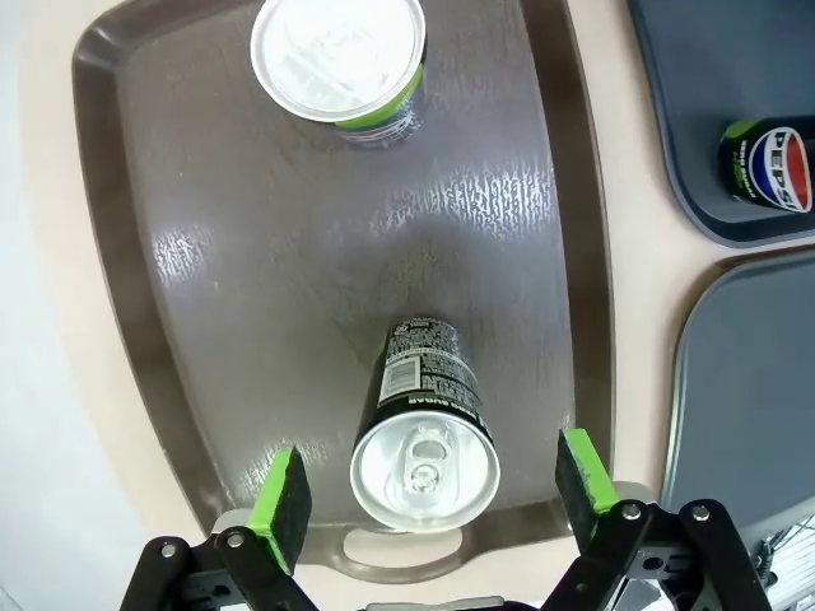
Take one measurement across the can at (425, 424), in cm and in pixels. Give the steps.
Real size ≈ 4.5 cm
Edge pixels: (355, 444), (480, 410)
Size in the image = √((480 - 355)² + (444 - 410)²) = 130 px
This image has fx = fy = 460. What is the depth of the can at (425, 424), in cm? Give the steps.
Distance = focal length · real size / size in the image = 460 · 4.5 / 130 = 15.9 cm
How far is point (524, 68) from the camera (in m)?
0.215
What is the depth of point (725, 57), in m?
0.202
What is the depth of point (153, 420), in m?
0.264
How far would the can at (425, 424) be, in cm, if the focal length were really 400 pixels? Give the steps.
Distance = focal length · real size / size in the image = 400 · 4.5 / 130 = 13.8 cm
